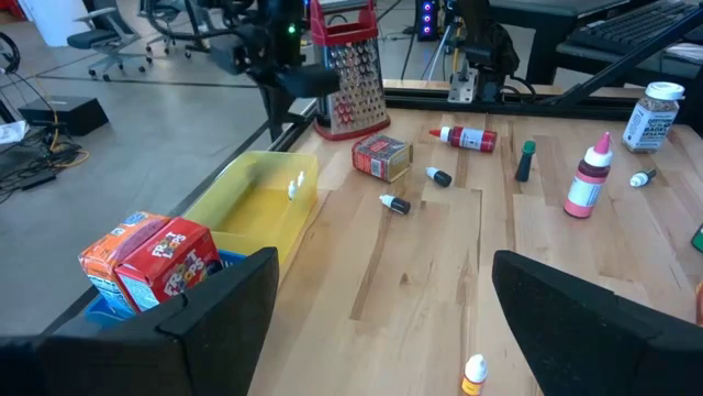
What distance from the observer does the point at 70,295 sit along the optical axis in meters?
1.397

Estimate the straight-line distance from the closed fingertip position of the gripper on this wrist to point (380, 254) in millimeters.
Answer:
300

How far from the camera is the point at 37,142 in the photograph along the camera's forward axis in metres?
2.284

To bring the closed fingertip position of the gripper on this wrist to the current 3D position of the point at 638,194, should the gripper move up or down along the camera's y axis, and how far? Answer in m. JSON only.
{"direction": "up", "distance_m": 0.029}

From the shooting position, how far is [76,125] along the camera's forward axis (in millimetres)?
2335

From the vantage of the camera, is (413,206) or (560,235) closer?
(560,235)

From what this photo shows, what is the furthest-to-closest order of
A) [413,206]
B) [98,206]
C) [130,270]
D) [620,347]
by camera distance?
[98,206] > [413,206] > [130,270] > [620,347]

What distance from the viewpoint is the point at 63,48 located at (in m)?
3.763

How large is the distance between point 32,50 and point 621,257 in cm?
536.3

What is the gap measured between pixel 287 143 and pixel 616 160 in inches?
19.13

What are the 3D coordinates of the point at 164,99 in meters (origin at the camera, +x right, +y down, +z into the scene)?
(-1.428, -0.770, 2.648)

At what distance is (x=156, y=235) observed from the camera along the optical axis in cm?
29.8

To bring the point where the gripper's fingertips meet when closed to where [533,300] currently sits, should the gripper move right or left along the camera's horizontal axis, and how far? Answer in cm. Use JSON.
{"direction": "right", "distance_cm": 3.4}

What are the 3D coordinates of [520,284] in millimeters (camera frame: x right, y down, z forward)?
(43, 21, 92)

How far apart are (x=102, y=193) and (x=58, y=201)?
0.226m

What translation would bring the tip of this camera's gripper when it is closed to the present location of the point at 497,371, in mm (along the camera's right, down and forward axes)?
(112, 126, 193)

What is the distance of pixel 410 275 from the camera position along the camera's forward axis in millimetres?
381

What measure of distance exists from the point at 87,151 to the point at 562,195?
2.631 meters

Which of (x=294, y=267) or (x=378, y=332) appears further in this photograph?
(x=294, y=267)

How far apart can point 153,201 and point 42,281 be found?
53.5 centimetres

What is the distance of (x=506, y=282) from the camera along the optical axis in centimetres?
9.9

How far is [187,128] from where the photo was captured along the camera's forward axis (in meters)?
2.282

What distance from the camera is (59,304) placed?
53.95 inches

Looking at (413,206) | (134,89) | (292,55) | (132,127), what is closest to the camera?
(292,55)

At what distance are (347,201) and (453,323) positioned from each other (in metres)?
0.208

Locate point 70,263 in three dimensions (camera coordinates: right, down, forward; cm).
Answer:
(-122.6, 26.4, 152.0)

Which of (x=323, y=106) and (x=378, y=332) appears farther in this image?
(x=323, y=106)
